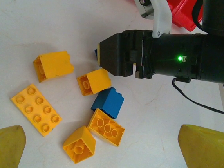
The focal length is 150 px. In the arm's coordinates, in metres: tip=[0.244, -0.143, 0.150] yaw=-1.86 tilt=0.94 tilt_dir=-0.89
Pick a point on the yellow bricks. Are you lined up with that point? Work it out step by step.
Yellow bricks: pixel (36, 109)
Spot straight below the gripper: (39, 126)
Error right in the picture ~ -0.006 m
Error up in the picture ~ 0.021 m
Picture right, in the arm's axes = (cos(yaw), sin(yaw)) = (cos(-1.86), sin(-1.86)) = (-0.285, -0.958)
Picture up, in the arm's axes = (-sin(yaw), cos(yaw)) = (0.958, -0.285)
Move = error right * picture right + error up * picture up = -0.006 * (-0.285, -0.958) + 0.021 * (0.958, -0.285) = (0.022, 0.000) m
Target = tip + move = (0.244, -0.143) + (0.022, 0.000) = (0.266, -0.143) m
Distance to move = sqrt(0.022**2 + 0.000**2) = 0.022 m
Lined up (within 0.02 m)? 0.022 >= 0.02, so no
